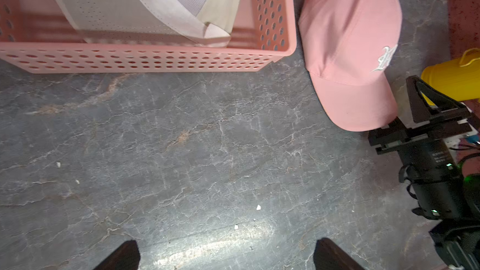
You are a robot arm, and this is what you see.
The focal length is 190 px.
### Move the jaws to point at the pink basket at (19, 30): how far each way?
Left by 0.242m and up by 0.102m.

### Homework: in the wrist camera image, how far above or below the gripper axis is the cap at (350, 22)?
Up by 0.115m.

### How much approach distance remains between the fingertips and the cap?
0.263m.

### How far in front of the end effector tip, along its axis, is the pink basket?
0.187m.

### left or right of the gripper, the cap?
Right.

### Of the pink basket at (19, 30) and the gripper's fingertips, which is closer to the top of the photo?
The pink basket at (19, 30).

